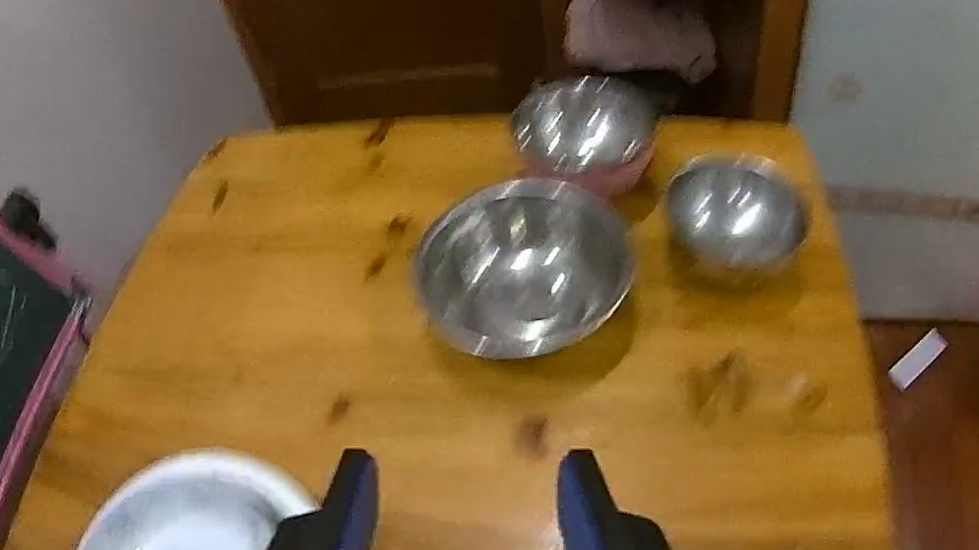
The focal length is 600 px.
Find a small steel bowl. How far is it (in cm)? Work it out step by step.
Location: (526, 264)
Opposite edges: (421, 302), (625, 234)
Apparent span = sqrt((625 - 421)**2 + (302 - 234)**2) = 215 px
True span ~ 14.7 cm
Distance from the camera = focal length * true span / apparent span = 600 * 14.7 / 215 = 41.0 cm
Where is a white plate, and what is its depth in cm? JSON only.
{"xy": [194, 517], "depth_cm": 35.3}
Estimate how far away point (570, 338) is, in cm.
35.6
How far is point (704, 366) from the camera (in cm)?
38.0
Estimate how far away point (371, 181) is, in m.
0.560
